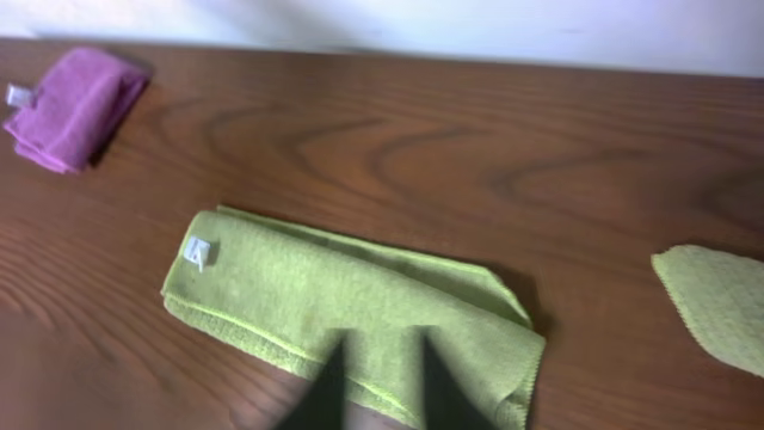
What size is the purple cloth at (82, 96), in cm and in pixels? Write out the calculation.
Physical size ≈ 15.4 cm
Edges: (33, 159), (114, 57)
Size in pixels = √((114 - 33)² + (159 - 57)²) = 130 px
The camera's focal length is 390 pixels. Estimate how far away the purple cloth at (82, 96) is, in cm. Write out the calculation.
Depth = focal length × physical size / size in pixels = 390 × 15.4 / 130 = 46.2 cm
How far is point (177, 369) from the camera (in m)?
0.35
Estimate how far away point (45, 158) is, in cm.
44.2
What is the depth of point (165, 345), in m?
0.36
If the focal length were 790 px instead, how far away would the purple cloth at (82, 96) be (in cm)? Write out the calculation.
Depth = focal length × physical size / size in pixels = 790 × 15.4 / 130 = 93.6 cm
